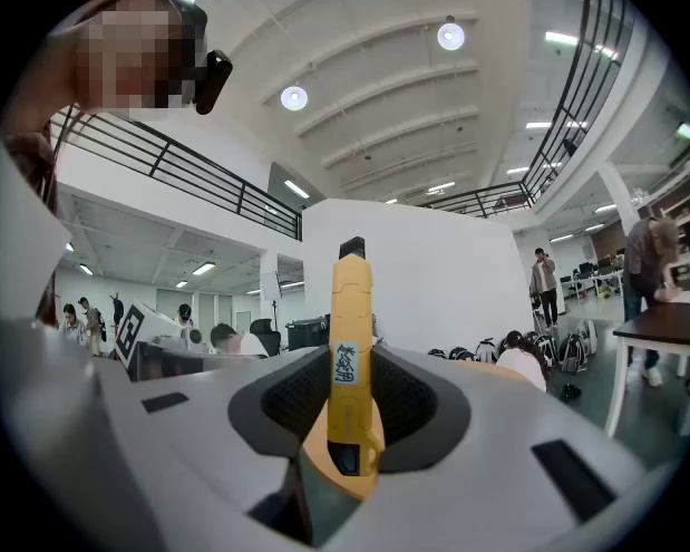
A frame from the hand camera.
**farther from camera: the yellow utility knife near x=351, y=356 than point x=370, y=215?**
no

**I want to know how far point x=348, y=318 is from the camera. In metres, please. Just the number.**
0.12

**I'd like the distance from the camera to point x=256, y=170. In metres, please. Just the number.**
3.14

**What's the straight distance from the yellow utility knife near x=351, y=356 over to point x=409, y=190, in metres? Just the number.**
6.66

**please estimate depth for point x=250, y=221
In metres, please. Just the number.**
2.65

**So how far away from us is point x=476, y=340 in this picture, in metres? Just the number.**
1.97

